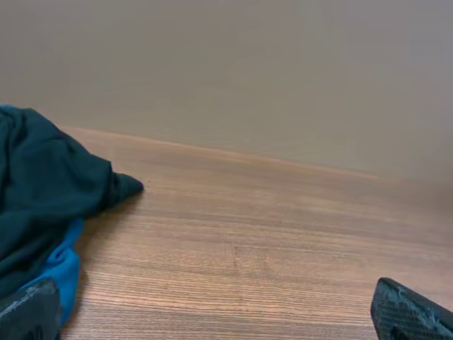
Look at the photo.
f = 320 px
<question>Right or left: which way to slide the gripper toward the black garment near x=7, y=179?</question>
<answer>left</answer>
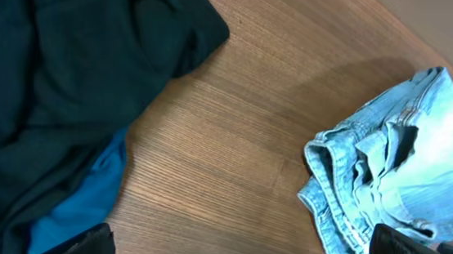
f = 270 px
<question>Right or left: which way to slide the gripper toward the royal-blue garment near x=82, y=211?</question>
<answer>left</answer>
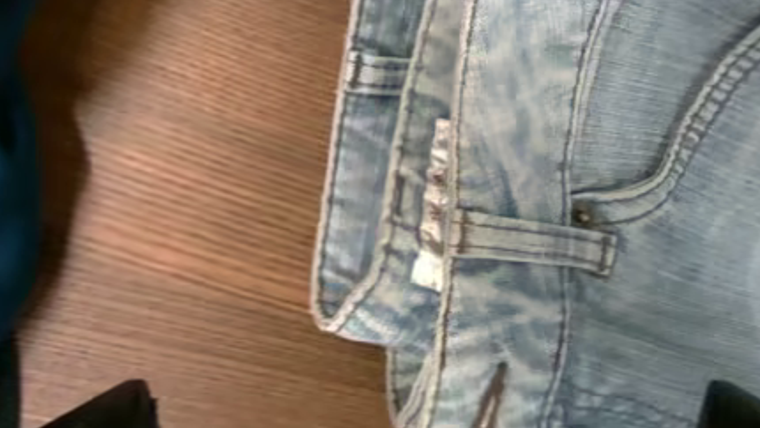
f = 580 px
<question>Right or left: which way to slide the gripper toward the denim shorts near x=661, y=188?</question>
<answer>right</answer>
